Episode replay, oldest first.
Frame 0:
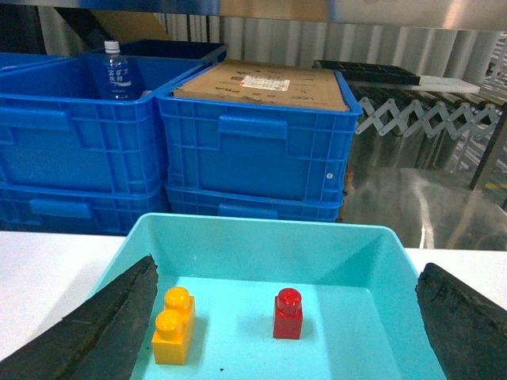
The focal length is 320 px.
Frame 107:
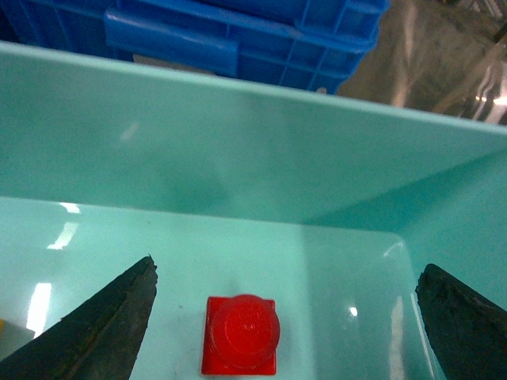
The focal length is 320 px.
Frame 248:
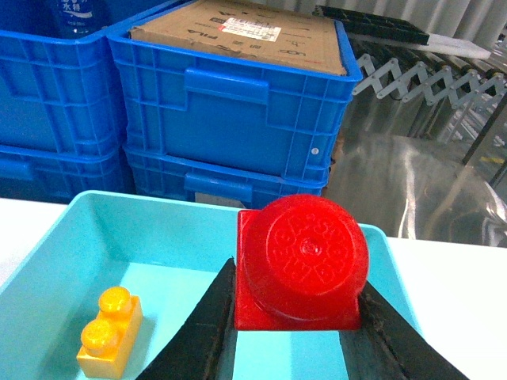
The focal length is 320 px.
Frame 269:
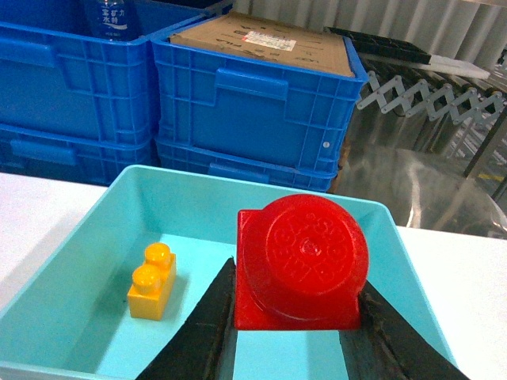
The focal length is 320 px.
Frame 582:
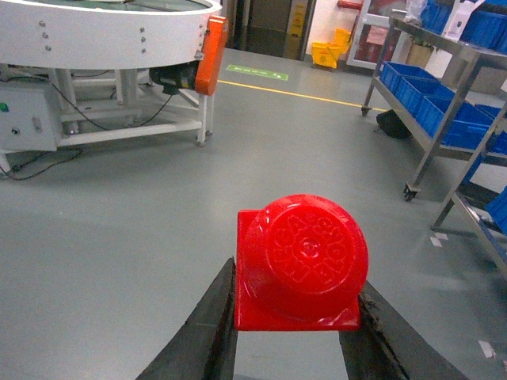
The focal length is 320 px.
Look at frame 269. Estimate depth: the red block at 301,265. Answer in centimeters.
6.9 centimetres
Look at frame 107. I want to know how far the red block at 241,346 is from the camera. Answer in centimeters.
11.3 centimetres
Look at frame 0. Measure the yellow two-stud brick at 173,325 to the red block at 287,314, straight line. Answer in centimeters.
12.1 centimetres
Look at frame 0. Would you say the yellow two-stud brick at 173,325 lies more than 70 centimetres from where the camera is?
No
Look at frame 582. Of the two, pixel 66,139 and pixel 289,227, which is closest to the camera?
Pixel 289,227
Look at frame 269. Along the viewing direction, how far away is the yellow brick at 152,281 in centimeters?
29.5 centimetres
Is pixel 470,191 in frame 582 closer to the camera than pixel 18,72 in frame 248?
No
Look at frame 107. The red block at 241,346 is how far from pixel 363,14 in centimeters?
24.2 centimetres
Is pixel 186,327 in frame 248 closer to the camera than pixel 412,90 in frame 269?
Yes
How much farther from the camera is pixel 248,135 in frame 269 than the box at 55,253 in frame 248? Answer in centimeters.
22.9 centimetres
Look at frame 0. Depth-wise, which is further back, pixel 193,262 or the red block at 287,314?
Pixel 193,262
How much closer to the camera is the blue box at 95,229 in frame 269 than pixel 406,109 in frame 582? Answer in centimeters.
192.5 centimetres
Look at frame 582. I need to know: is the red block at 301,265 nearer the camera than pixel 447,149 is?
Yes
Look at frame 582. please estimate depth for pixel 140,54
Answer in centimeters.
146.3 centimetres
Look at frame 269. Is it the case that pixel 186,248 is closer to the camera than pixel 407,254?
No
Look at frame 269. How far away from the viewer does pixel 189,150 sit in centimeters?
52.8 centimetres
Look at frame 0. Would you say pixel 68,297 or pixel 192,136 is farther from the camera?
Pixel 192,136
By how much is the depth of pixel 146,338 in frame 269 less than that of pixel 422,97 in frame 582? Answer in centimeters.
173.9 centimetres
